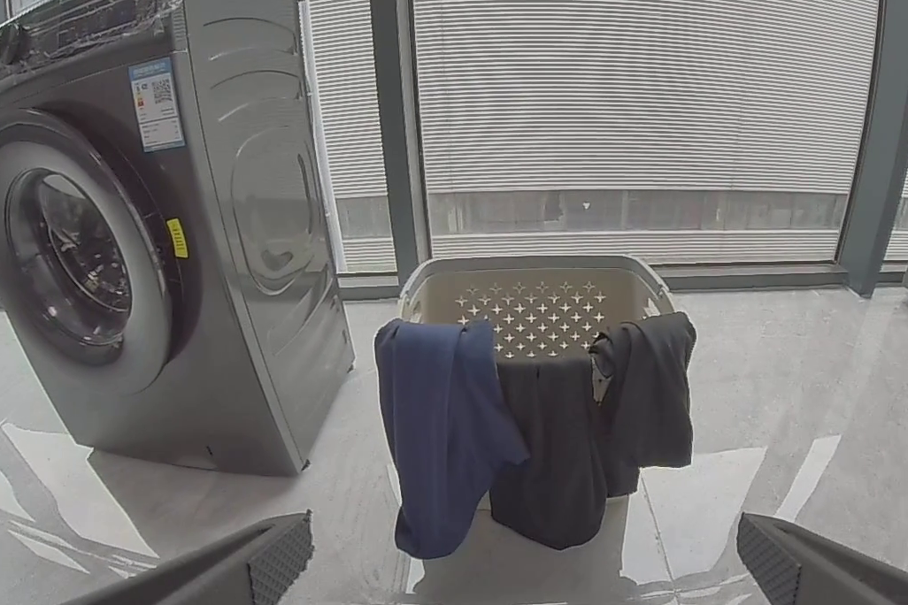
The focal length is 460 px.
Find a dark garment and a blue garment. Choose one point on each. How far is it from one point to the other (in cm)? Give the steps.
Dark garment: at (550, 498), depth ≈ 59.8 cm
Blue garment: at (450, 427), depth ≈ 53.5 cm
Offset across the image ≈ 17.5 cm
Depth offset = 59.8 - 53.5 = 6.3 cm
Total distance = √(offset across the image² + depth offset²) = √(17.5² + 6.3²) = 18.6 cm
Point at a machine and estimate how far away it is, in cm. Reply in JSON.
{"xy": [131, 134], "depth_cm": 46.9}
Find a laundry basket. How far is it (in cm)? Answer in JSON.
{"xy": [550, 304], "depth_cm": 80.9}
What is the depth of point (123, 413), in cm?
69.5
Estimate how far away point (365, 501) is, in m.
0.736
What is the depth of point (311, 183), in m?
0.842
